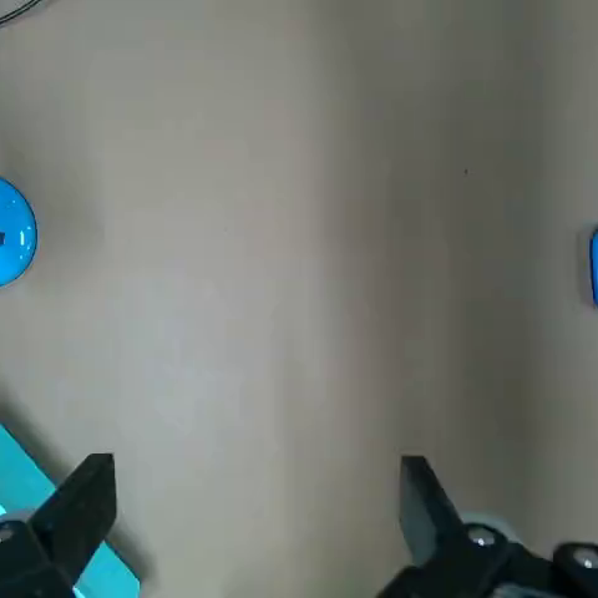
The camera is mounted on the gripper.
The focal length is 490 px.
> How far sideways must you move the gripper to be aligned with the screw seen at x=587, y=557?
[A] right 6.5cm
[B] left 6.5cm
A
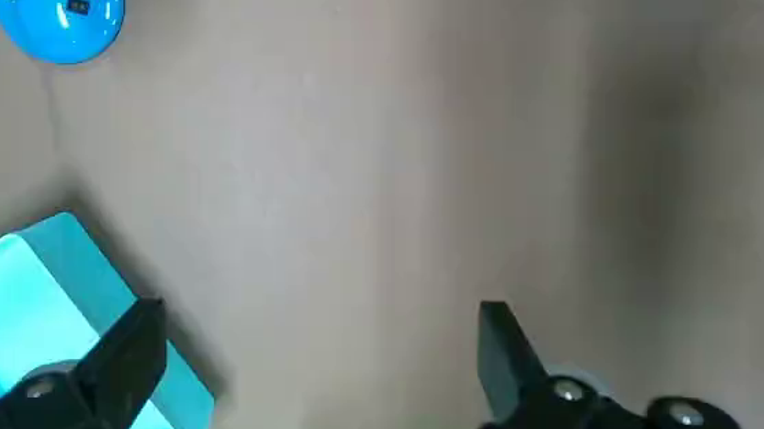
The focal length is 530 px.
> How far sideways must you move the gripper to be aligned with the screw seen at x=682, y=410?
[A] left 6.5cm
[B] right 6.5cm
B
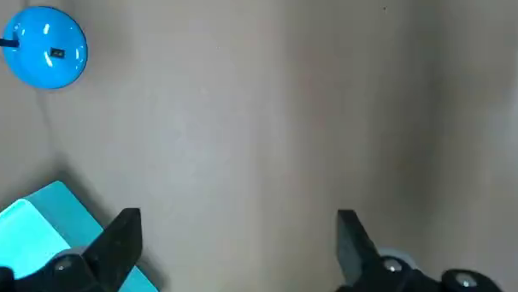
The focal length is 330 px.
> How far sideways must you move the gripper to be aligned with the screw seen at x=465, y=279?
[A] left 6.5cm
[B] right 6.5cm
B
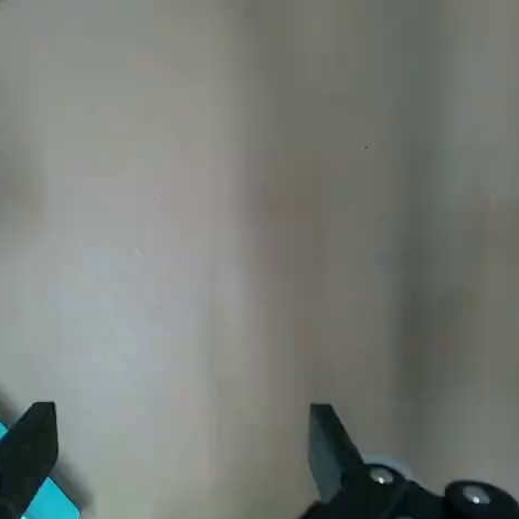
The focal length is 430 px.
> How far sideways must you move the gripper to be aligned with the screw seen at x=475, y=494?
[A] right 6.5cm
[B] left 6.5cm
A
